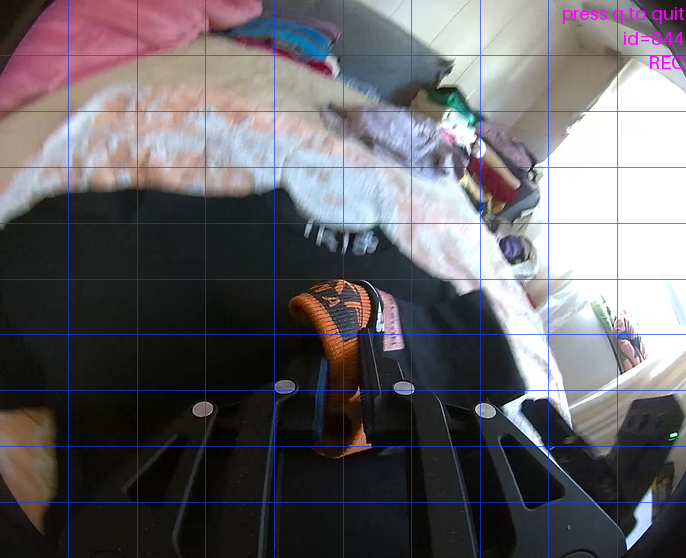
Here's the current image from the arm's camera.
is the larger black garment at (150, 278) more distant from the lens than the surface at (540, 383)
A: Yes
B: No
B
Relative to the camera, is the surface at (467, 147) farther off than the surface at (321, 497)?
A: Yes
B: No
A
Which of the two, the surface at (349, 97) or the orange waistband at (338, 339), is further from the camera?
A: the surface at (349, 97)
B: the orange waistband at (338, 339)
A
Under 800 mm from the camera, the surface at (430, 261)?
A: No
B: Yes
B
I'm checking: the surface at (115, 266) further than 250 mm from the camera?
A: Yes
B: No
B
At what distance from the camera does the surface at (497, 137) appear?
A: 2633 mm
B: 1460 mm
B
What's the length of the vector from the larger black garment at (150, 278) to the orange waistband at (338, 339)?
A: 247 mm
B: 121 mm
B
